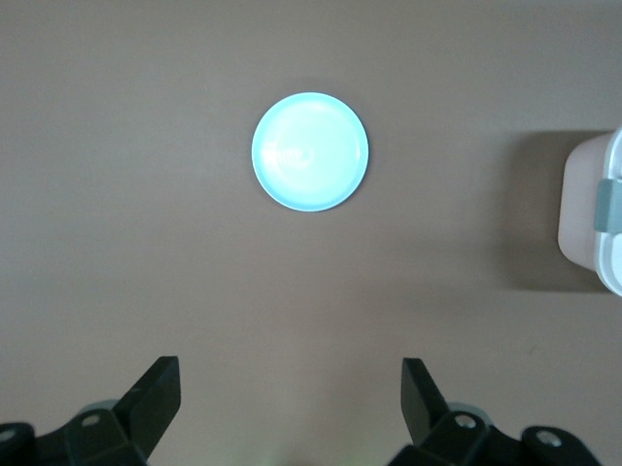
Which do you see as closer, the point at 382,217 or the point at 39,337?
the point at 382,217

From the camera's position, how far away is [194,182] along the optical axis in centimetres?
63.3

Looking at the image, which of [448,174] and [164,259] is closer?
[448,174]

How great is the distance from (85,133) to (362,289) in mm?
541

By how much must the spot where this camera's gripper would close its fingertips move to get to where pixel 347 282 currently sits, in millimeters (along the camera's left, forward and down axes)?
(-67, 474, 15)

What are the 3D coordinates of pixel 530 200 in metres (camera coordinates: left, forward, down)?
(-0.348, 0.602, -0.059)

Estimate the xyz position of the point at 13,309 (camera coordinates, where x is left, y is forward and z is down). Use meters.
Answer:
(0.551, 0.683, 0.132)

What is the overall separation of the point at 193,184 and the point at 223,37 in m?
0.242

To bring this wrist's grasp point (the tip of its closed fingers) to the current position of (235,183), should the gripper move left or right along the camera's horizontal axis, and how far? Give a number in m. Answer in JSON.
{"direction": "left", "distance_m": 0.121}

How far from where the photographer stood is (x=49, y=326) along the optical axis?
0.683 m

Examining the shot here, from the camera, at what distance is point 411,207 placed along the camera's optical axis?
61.5 cm

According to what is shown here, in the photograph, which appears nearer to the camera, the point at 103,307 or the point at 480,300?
the point at 480,300

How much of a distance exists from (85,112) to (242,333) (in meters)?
0.462

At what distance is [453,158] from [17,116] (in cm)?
73.5

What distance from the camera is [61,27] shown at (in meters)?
0.614

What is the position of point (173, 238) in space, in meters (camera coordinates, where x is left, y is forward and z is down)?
(0.242, 0.648, 0.002)

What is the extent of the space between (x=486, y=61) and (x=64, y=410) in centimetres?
95.8

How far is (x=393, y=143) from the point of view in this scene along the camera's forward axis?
1.984ft

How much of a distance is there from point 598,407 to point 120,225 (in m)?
0.879

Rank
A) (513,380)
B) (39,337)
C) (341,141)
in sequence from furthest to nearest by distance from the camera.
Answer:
(39,337), (513,380), (341,141)

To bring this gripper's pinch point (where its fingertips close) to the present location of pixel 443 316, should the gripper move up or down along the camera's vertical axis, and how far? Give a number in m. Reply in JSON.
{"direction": "down", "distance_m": 0.073}

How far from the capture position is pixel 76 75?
623 mm

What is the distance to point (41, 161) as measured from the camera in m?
0.645

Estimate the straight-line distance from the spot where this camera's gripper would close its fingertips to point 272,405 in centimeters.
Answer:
56.9

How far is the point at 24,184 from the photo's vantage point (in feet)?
2.139

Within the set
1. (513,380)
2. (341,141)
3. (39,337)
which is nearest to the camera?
(341,141)

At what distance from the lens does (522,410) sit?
2.124 feet
